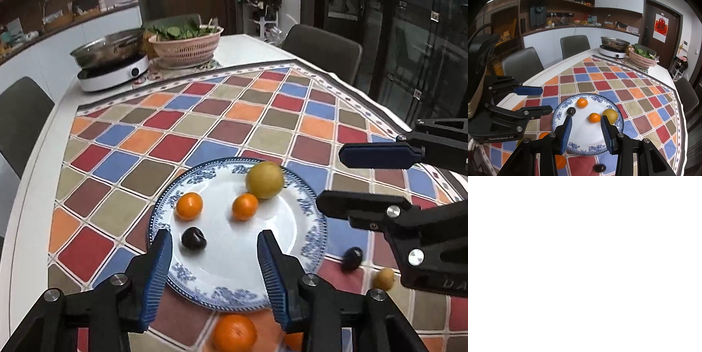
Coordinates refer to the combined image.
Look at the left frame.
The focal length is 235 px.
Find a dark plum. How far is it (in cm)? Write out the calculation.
Position in the image: (193, 238)
Endpoints: (184, 231), (202, 249)
Span in the image = sqrt((202 - 184)^2 + (249 - 231)^2) = 25 px
Physical span: about 2.8 cm
Distance = focal length * physical span / span in the image = 235 * 2.8 / 25 = 26.3 cm
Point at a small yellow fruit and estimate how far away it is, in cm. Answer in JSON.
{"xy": [384, 278], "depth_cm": 18.8}
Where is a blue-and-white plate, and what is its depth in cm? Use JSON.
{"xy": [313, 234], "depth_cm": 25.2}
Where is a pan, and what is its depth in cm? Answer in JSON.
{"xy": [110, 49], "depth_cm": 55.8}
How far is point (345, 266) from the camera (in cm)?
22.2
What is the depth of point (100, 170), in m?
0.379
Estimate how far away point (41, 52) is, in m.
1.246
